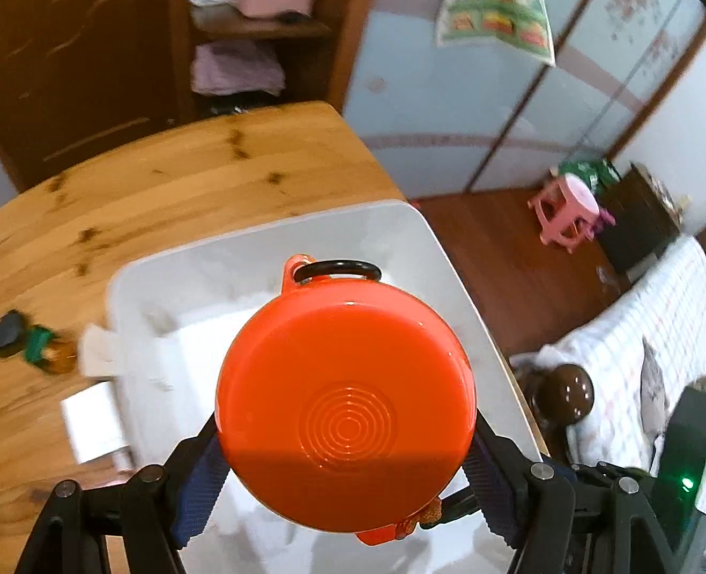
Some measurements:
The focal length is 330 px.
Operator: Who is nearer to the camera, the wooden table seen at [128, 185] or the white box seen at [93, 426]?
Robot: The white box
Operator: delta depth the white plastic bin seen at [396, 228] vs the round orange bottle seen at [342, 416] in cm?
Robot: About 20 cm
Operator: So how far is the wooden table seen at [128, 185] from the white plastic bin seen at [396, 228] in cm?
Robot: About 33 cm
Operator: Is pixel [567, 225] or pixel [478, 563] the nearer one?
Robot: Pixel [478, 563]
Operator: Depth reading at pixel [564, 87] in cm?
Robot: About 97 cm
Operator: Of the two, pixel [199, 85] and pixel [535, 326], which is closest to the camera?
Robot: Pixel [199, 85]
